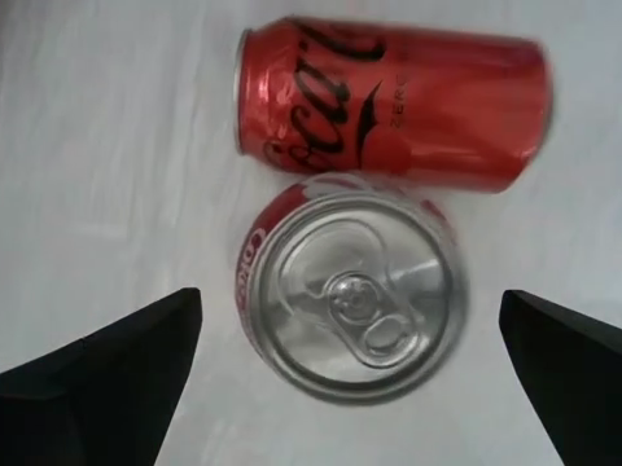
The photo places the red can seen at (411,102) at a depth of 15.1 centimetres.
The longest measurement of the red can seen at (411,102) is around 11.6 centimetres.
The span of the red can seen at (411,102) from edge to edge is 5.5 centimetres.
